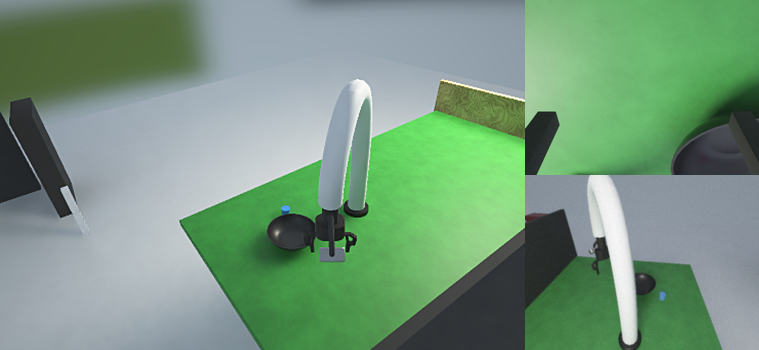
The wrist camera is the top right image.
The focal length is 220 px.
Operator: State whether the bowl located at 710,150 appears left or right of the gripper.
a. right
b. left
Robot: a
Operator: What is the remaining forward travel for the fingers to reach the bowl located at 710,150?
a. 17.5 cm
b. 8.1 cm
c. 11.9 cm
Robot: c
